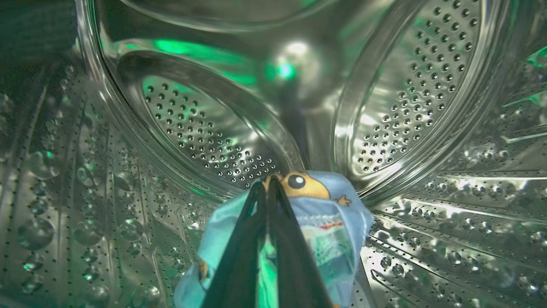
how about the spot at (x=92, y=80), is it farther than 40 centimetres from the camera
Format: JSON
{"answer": false}

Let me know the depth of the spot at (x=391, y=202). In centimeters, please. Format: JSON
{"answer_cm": 27.8}

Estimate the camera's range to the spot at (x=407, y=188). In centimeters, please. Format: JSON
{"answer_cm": 26.9}

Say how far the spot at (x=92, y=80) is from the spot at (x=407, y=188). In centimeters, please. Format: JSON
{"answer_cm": 38.1}

